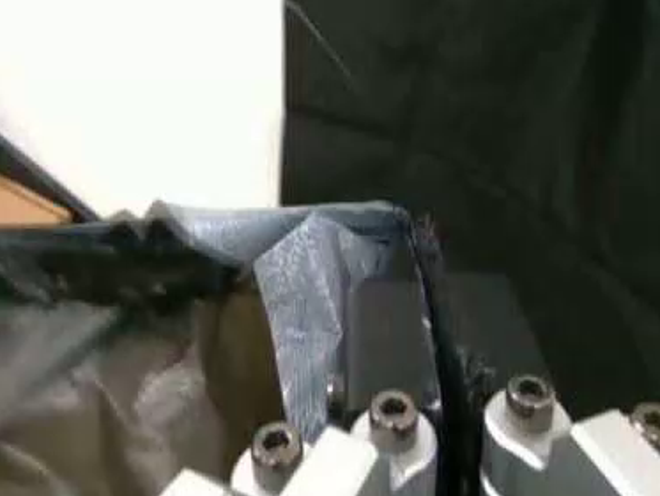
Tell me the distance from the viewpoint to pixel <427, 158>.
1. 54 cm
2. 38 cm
2. 38 cm
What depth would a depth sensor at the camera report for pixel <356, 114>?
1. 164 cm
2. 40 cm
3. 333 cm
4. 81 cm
2. 40 cm
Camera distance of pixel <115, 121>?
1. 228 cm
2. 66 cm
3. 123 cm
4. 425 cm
2. 66 cm
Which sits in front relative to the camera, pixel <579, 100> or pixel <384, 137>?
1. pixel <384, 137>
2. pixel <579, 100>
2. pixel <579, 100>
